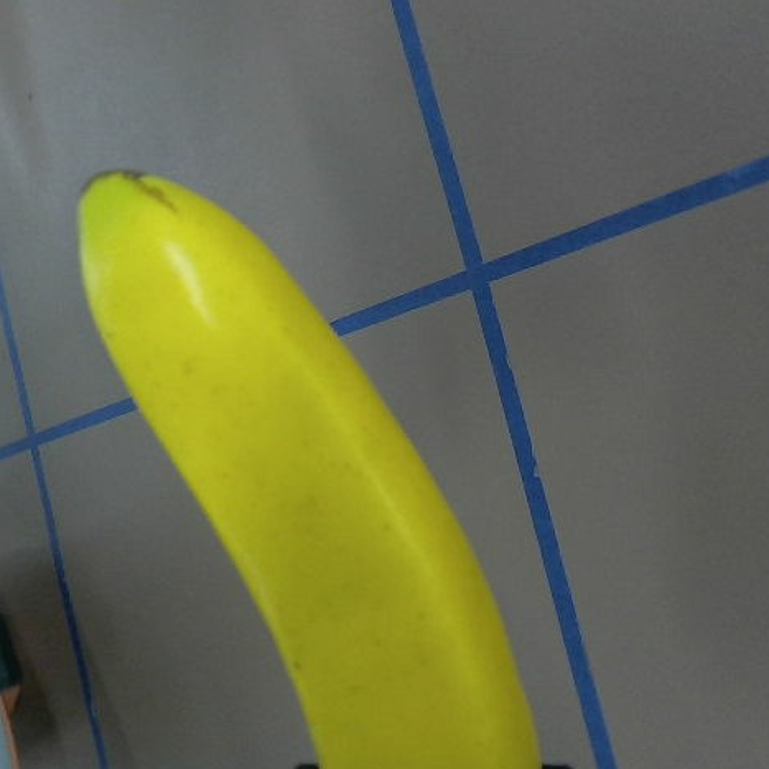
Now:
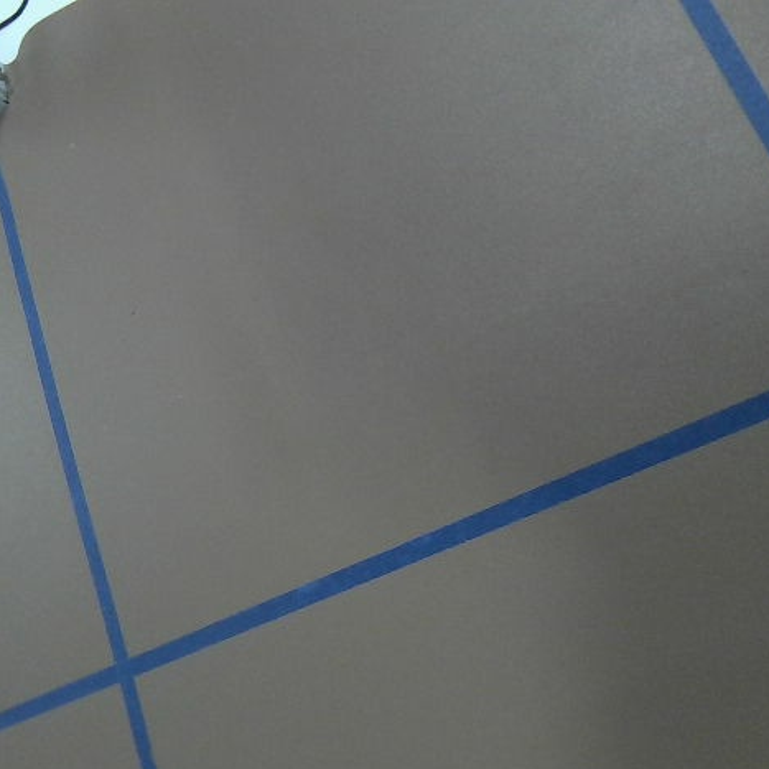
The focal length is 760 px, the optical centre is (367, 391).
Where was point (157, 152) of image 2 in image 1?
out of view
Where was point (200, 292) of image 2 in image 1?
out of view
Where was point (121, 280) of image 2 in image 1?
out of view
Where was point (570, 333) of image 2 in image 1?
out of view
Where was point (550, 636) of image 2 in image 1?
out of view
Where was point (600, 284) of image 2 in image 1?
out of view
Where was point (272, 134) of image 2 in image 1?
out of view
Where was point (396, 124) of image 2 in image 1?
out of view
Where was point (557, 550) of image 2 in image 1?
out of view
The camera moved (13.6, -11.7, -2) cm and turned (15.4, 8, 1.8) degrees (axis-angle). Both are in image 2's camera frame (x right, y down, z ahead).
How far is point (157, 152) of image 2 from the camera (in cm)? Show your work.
In image 1: out of view, so can't triangulate
Depth ~ 44.7 cm
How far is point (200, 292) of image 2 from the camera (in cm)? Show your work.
In image 1: out of view, so can't triangulate
Depth ~ 42.2 cm
